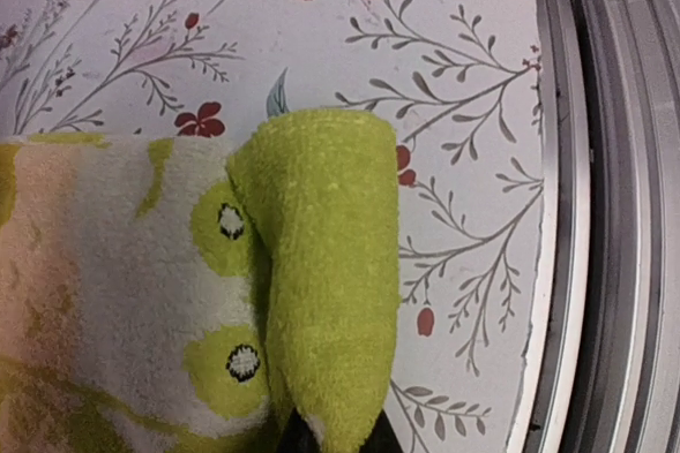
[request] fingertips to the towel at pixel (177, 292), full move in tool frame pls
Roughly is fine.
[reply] 4 cm left, 3 cm up and 2 cm forward
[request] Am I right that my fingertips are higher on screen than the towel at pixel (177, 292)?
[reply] no
